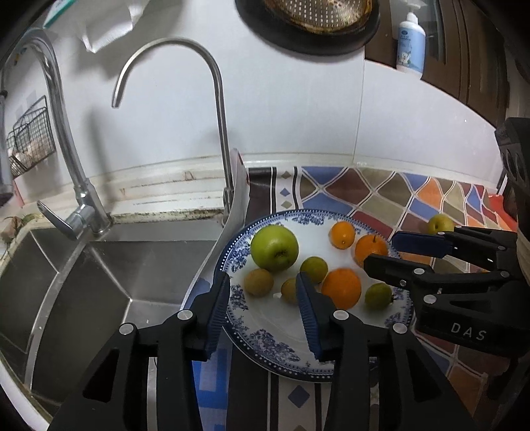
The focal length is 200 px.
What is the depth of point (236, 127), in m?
0.309
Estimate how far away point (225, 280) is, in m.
0.113
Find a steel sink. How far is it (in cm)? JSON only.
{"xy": [116, 272], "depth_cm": 24.3}
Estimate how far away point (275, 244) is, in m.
0.195
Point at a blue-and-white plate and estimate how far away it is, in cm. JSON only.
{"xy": [265, 351], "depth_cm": 14.2}
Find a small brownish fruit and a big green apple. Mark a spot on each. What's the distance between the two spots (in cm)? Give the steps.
Small brownish fruit: pixel (259, 282), depth ≈ 18.8 cm
Big green apple: pixel (274, 247), depth ≈ 19.5 cm
Gap across the image ≈ 3.6 cm
Depth gap = 19.5 - 18.8 = 0.7 cm
Distance = √(gap across the image² + depth gap²) = √(3.6² + 0.7²) = 3.7 cm
